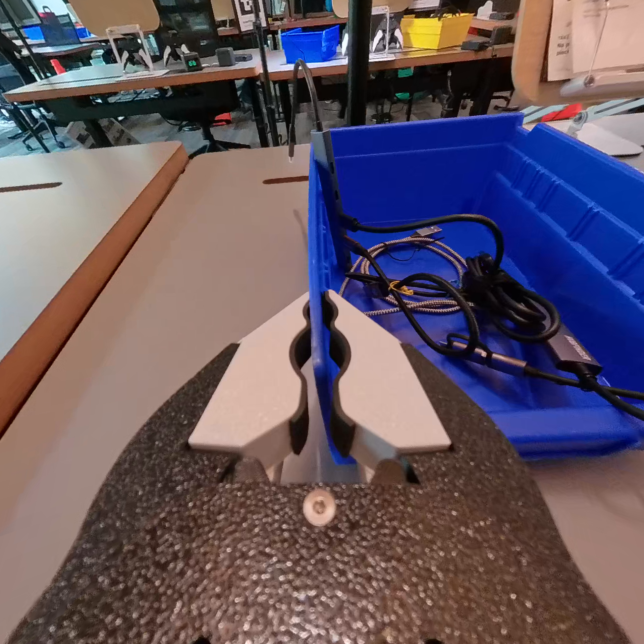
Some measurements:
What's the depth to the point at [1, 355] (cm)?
21.1 cm
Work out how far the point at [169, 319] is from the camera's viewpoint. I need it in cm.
25.9 cm
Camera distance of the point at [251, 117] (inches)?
126.2 in
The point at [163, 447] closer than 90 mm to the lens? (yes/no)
yes
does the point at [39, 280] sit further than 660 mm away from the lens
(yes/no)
no
